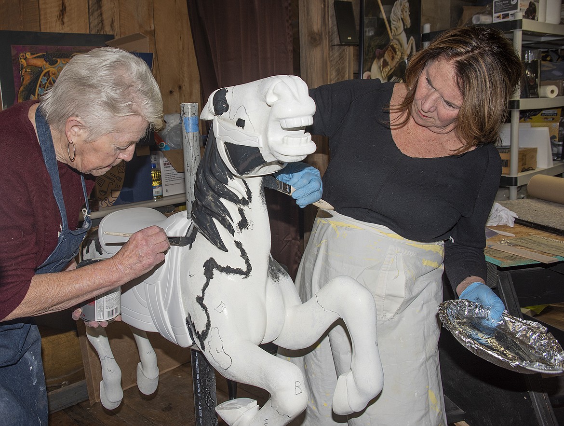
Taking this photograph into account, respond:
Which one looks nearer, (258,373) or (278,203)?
(258,373)

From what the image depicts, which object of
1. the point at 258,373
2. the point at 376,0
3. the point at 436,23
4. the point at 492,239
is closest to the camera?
the point at 258,373

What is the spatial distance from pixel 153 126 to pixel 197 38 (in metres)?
1.40

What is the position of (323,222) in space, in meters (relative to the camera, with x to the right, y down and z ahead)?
(0.14, 0.03, 1.51)

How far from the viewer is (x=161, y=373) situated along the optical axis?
2.66m

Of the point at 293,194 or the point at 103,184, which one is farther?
the point at 103,184

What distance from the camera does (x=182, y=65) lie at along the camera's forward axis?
102 inches

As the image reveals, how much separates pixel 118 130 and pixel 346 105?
70cm

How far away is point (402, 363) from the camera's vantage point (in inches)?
56.0

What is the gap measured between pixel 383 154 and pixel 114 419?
6.15 feet

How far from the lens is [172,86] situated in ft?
8.43

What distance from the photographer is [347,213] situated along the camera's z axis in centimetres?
144

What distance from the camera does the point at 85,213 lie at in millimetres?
1249

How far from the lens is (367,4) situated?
8.48 ft

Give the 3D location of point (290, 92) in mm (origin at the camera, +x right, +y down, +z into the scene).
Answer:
(16, -225, 863)

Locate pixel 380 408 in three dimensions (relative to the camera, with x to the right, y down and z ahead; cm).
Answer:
(30, 60, 142)

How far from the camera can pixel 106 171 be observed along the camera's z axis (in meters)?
1.20

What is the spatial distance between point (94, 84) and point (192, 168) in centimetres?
42

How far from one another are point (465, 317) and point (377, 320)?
254mm

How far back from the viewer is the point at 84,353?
2279 millimetres

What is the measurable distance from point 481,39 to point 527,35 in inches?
85.9

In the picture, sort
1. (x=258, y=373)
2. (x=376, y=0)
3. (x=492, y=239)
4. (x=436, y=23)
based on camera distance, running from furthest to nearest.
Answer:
(x=436, y=23) > (x=376, y=0) > (x=492, y=239) > (x=258, y=373)

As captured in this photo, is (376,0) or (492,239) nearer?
(492,239)
